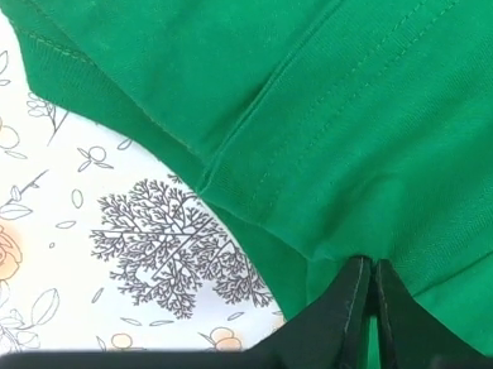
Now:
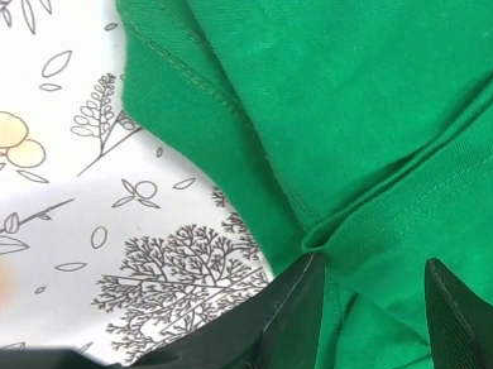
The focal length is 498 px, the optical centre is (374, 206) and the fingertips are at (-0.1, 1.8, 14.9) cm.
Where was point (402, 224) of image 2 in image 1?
[294, 152]
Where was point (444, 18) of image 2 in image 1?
out of view
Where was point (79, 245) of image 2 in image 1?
[65, 206]
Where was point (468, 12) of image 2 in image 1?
out of view
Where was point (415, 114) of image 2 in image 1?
[266, 38]
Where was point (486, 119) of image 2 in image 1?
[332, 25]
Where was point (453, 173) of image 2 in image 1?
[323, 90]
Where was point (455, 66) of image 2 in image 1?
out of view
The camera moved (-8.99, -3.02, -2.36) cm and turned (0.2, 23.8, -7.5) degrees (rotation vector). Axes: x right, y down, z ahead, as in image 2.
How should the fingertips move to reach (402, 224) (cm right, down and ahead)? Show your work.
In image 1: (294, 152)
Lens distortion: small
Without the rotation = (294, 152) rotated by (-0.2, -23.8, 7.5) degrees = (62, 118)
Shift in x = 62 - 402 = -340 px
Pixels from centre = 62 - 374 = -312 px
Depth = (focal length * move right - pixels from centre * move ahead) / shift = (498 * (-8.99) - (-312) * (-2.36)) / (-340) = (-4477.02 - 736.32) / (-340) = -5213.34 / (-340) = 15.3 cm
Right of the camera = (x - centre x) * depth / focal length = (402 - 374) * 15.3 / 498 = 0.9 cm
Down from the camera = (y - centre y) * depth / focal length = (224 - 206) * 15.3 / 498 = 0.6 cm
Offset = (right, down, depth) - fingertips = (0.9, 0.6, 15.3) - (-0.1, 1.8, 14.9) = (1.0, -1.2, 0.4) cm
Between the fingers? maybe
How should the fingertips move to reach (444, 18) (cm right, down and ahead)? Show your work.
In image 1: out of view, so can't triangulate
Depth by eye ≈ 13.7 cm
Right of the camera = (x - centre x) * depth / focal length = (444 - 374) * 13.7 / 498 = 1.9 cm
Down from the camera = (y - centre y) * depth / focal length = (18 - 206) * 13.7 / 498 = -5.2 cm
Offset = (right, down, depth) - fingertips = (1.9, -5.2, 13.7) - (-0.1, 1.8, 14.9) = (2.0, -7.0, -1.2) cm
Between the fingers? no
